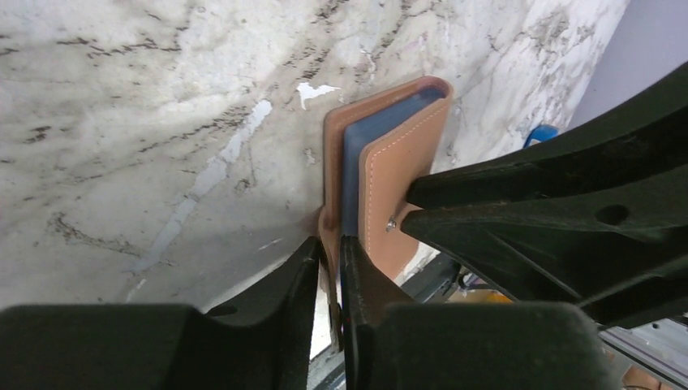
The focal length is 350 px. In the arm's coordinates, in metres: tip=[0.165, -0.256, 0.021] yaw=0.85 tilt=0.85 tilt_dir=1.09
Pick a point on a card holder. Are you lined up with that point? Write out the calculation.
Card holder: at (407, 109)
Where the gripper would land, going straight down: (308, 228)
Gap right in the picture ~ 0.052 m
Gap up in the picture ~ 0.042 m
Picture right, in the arm's axes = (cos(yaw), sin(yaw)) = (cos(0.85), sin(0.85)) = (0.660, 0.751)
Picture up, in the arm's axes = (-sin(yaw), cos(yaw)) = (-0.751, 0.660)
Move = gap right * picture right + gap up * picture up = 0.052 * (0.660, 0.751) + 0.042 * (-0.751, 0.660) = (0.003, 0.067) m
Goal = tip + move = (0.165, -0.256) + (0.003, 0.067) = (0.168, -0.189) m
Distance to move = sqrt(0.003**2 + 0.067**2) = 0.067 m
Lined up (within 0.02 m)? 0.067 >= 0.02, so no
